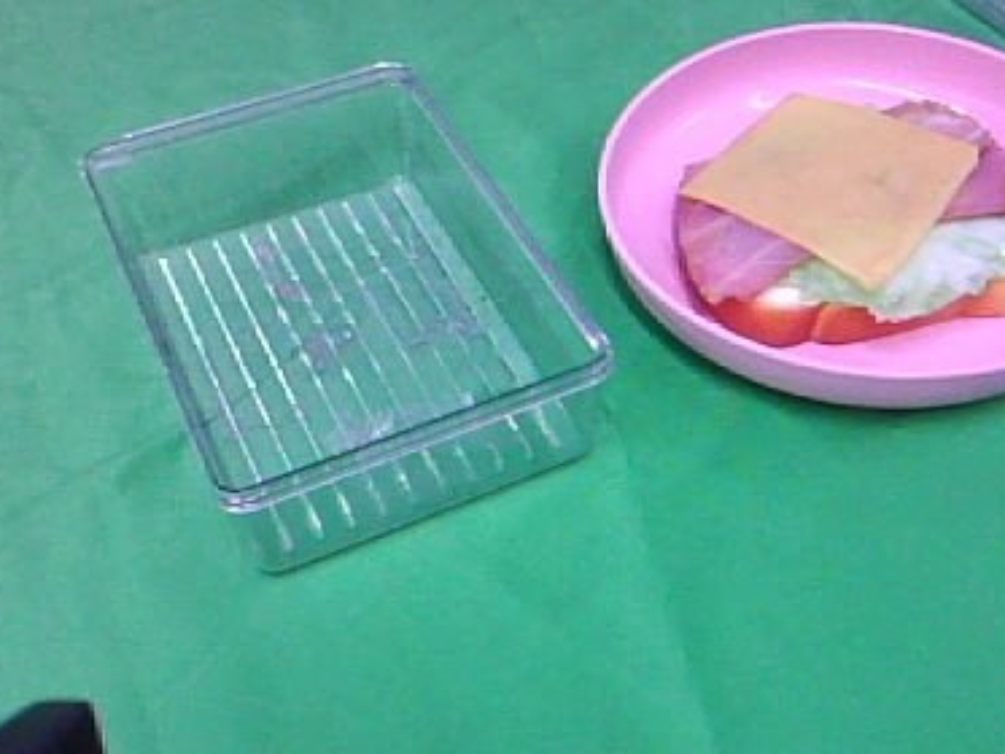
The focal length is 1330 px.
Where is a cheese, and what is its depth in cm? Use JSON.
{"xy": [841, 179], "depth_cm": 50.9}
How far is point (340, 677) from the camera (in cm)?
40.8
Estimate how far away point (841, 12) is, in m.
0.64
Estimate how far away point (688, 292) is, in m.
0.51
